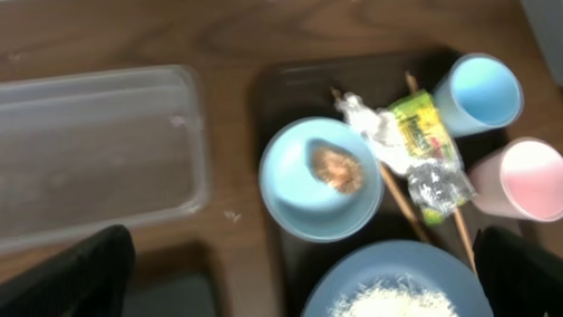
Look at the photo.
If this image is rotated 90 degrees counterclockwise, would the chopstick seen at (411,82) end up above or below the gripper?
Above
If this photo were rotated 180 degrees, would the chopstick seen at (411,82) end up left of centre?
Yes
